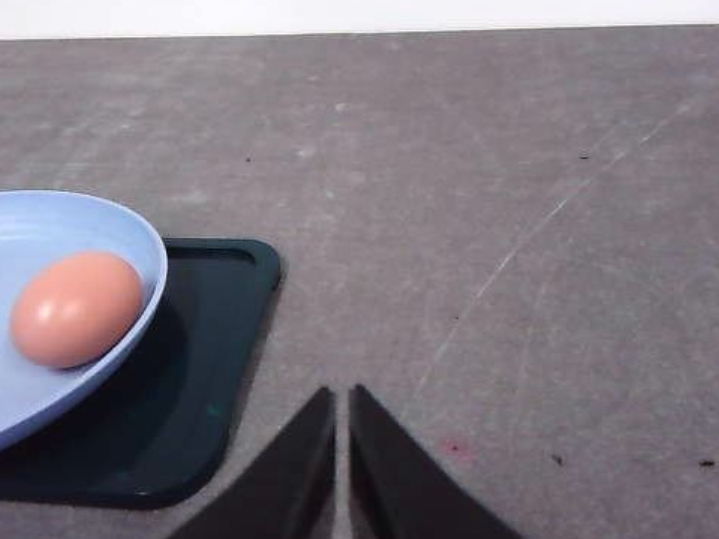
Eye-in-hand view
### distance from camera to point (x=238, y=138) (centimeters)? Digits only.
49.8

### i need the depth for the brownish-pink egg at (x=77, y=307)
[centimeters] Digits only.
27.3

### How far is the black tray at (x=198, y=381) from where the picture was taken (centimeters)? Digits only.
28.9

### From the camera, how far is point (x=640, y=493) (centimeters)? Digits only.
24.5

